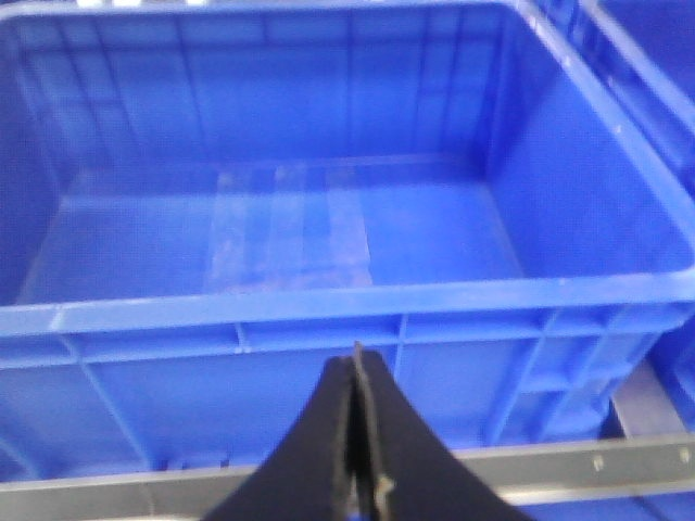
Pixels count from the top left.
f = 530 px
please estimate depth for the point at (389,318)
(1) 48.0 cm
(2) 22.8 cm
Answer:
(2) 22.8 cm
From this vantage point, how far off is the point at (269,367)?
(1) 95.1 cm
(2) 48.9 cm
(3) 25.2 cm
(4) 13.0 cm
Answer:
(3) 25.2 cm
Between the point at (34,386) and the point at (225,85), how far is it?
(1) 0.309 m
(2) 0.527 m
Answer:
(1) 0.309 m
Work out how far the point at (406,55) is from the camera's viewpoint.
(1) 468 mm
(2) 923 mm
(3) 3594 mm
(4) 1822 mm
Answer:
(1) 468 mm
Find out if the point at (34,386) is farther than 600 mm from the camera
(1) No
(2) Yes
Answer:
(1) No
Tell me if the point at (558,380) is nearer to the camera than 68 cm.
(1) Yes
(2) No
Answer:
(1) Yes
